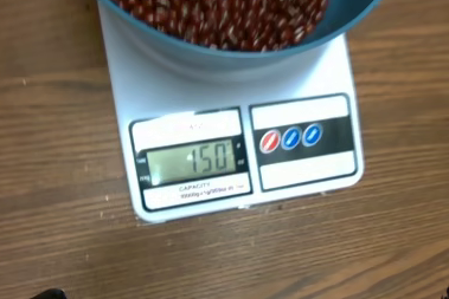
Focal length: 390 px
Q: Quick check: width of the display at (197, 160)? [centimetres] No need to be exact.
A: 2 cm or so.
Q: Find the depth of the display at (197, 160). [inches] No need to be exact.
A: The depth is 9 in.
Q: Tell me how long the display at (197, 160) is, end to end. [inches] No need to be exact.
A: It's 2 in long.
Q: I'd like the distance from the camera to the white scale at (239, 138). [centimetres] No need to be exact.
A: About 24 cm from the camera.
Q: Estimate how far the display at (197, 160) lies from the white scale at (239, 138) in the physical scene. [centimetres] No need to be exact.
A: Close to 3 cm.
